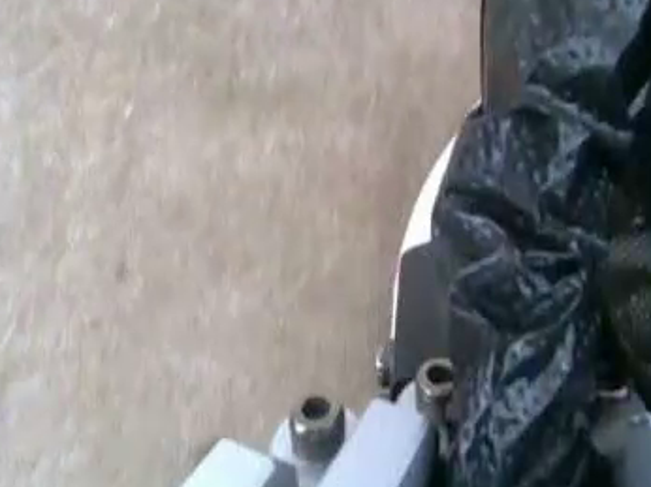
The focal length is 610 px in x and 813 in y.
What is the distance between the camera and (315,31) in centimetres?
43.0

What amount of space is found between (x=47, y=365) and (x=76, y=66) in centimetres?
14.8

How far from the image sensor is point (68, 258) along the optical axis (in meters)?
0.41

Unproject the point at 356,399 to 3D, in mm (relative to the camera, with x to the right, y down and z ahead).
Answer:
(20, 72, 379)

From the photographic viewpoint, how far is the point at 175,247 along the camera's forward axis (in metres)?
0.41

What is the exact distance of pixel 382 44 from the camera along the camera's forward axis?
42.5 cm

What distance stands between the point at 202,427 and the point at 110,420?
0.05 meters

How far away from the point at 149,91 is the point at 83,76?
0.04 m

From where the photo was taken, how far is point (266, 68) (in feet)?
1.40

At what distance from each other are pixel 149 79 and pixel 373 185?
0.16m

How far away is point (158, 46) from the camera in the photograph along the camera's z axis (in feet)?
1.43

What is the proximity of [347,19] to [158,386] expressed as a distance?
0.721ft

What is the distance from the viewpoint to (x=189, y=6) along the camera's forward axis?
0.44m

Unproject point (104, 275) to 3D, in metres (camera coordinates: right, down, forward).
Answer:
(-0.134, 0.014, 0.404)

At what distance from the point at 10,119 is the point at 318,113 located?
198 mm

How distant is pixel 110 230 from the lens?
411 mm

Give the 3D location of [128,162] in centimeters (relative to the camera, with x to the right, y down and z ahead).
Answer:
(-12.4, -4.0, 41.9)

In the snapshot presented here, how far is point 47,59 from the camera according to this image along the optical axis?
43.7cm
